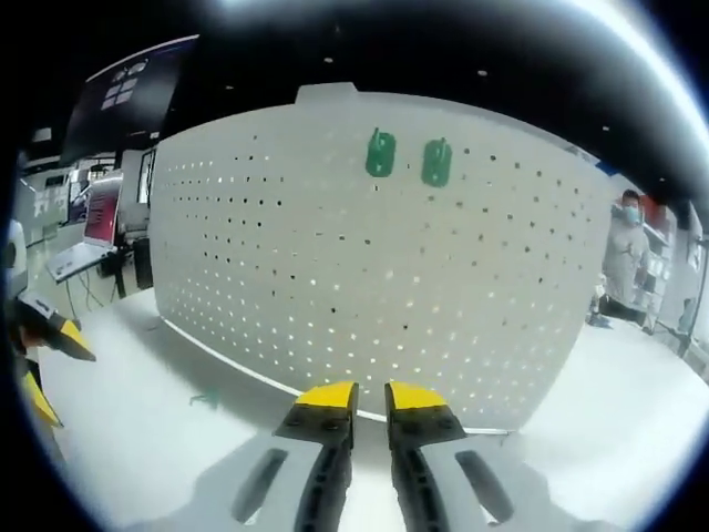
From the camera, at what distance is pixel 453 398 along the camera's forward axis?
241mm

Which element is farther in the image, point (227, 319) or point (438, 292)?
point (227, 319)

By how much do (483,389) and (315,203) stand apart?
283mm

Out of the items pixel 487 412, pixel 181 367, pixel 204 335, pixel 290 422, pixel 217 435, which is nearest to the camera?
pixel 290 422

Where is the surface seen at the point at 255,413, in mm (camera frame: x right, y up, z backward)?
(-147, -186, -238)

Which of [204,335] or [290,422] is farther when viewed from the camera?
[204,335]

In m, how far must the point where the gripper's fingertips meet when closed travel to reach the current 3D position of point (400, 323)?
0.107

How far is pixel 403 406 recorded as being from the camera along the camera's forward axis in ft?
0.265

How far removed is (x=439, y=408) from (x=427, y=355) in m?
0.165

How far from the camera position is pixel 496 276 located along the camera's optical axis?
0.200m

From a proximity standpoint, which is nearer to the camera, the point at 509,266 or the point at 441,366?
the point at 509,266

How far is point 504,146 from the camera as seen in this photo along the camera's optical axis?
0.169m

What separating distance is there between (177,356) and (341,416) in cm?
39.2

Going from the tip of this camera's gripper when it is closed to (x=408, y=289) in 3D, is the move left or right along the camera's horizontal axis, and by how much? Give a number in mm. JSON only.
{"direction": "right", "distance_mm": 27}

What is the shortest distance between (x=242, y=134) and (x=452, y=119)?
239 millimetres

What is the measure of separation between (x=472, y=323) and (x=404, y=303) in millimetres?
73

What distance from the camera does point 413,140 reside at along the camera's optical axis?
187 mm

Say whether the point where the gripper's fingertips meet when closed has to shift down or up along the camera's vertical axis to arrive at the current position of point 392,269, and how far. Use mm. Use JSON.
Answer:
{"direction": "up", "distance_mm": 57}

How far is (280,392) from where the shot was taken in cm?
28.7

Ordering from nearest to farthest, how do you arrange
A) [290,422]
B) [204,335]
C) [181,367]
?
[290,422] → [181,367] → [204,335]

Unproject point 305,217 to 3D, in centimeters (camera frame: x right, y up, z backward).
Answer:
(-6.4, 5.5, -22.8)

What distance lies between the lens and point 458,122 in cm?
17.3

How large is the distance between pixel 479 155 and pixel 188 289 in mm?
436

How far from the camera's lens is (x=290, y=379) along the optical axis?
0.289m

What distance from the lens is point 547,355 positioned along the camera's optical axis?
20.2 cm

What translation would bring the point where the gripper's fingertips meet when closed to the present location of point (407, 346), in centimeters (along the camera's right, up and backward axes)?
(3.0, -2.4, -10.9)

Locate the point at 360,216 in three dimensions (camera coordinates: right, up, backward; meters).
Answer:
(-0.007, 0.052, -0.215)
